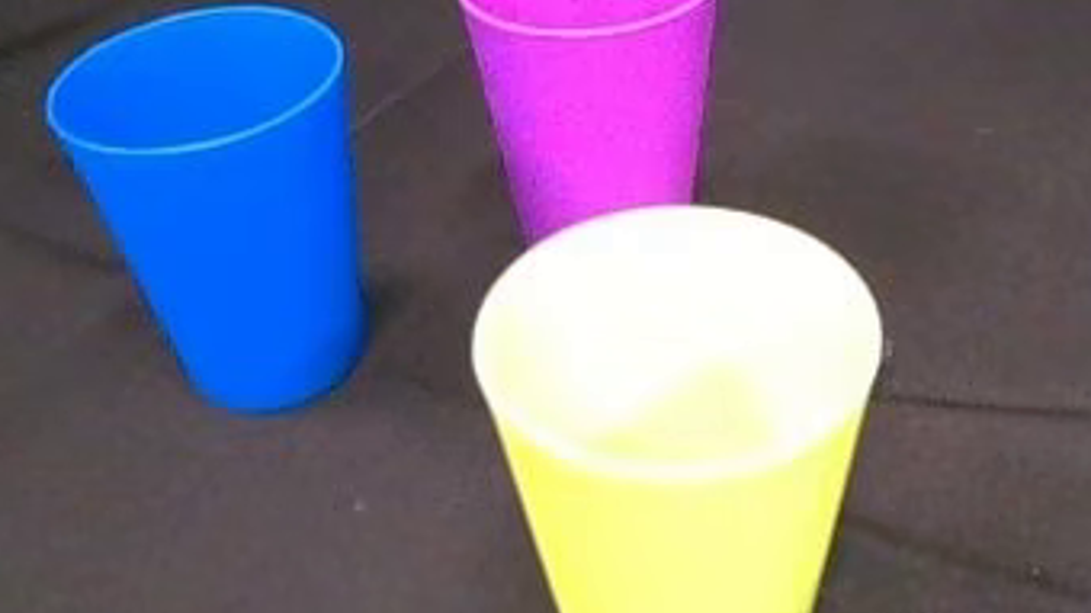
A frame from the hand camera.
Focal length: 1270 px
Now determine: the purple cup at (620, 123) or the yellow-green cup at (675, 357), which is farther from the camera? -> purple cup
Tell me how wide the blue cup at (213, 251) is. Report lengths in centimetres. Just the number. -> 5.4
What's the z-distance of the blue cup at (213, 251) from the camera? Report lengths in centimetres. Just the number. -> 27.1
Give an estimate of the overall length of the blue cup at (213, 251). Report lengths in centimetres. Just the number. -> 9.4
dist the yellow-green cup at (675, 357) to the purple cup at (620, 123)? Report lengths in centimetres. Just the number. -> 8.1
